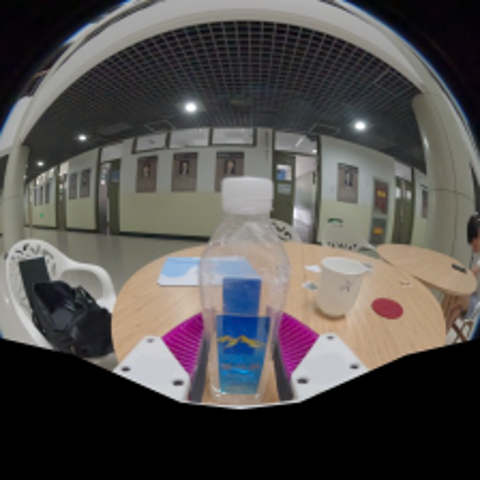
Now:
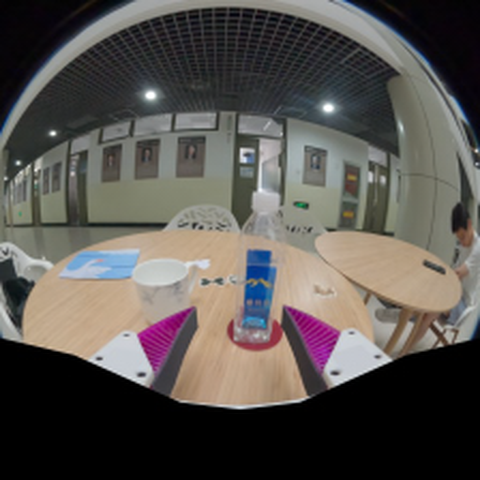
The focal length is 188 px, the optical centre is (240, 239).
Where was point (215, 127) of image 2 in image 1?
[253, 143]
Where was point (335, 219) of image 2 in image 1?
[367, 236]
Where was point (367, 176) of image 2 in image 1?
[395, 192]
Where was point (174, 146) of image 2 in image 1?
[213, 160]
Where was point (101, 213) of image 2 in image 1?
[135, 223]
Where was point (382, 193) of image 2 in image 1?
[408, 209]
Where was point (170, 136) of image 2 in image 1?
[208, 150]
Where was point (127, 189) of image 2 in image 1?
[163, 201]
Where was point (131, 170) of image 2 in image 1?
[168, 182]
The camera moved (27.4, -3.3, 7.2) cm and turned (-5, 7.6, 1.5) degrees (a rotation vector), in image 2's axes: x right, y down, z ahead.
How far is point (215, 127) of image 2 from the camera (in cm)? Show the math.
In image 1: (253, 143)
Lens distortion: too large to triangulate
Depth by eye ≈ 349.7 cm
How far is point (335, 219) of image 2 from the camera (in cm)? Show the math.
In image 1: (367, 236)
Lens distortion: too large to triangulate
Depth by eye ≈ 445.0 cm
